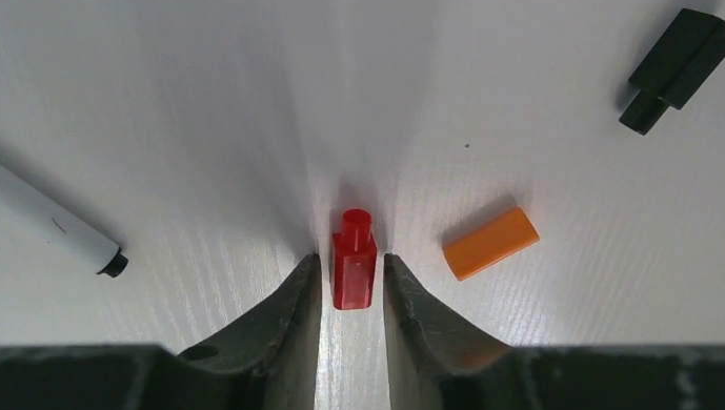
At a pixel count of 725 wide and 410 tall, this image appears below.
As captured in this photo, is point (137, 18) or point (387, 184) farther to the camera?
point (387, 184)

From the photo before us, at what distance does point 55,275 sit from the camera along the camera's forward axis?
5.25 inches

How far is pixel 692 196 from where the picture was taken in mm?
162

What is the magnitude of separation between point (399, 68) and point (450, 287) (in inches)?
3.35

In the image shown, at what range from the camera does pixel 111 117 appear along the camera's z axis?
11.0 cm

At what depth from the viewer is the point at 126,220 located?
0.127 m

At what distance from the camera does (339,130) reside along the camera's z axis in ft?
0.404

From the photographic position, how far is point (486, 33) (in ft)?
0.379

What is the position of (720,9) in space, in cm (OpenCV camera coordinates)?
(9.7, -5.3, 12.3)

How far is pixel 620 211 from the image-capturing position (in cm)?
16.0

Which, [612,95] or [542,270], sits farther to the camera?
[542,270]

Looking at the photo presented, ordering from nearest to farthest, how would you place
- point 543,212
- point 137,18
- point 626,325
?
point 137,18 < point 543,212 < point 626,325

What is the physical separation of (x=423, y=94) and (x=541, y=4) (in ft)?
0.119

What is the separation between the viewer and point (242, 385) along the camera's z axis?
1.75 inches

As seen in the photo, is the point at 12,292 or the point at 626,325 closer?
the point at 12,292

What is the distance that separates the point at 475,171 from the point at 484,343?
7.2 centimetres

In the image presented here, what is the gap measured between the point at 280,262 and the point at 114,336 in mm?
64

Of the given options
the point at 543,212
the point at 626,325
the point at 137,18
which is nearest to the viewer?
the point at 137,18

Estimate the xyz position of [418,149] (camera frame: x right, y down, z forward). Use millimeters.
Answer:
(16, -16, 131)

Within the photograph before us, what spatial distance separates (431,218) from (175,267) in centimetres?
8.2

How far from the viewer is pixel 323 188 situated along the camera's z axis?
13.3 centimetres

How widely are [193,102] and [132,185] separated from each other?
30mm

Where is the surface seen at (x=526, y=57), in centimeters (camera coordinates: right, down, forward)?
(4.4, -3.9, 12.1)
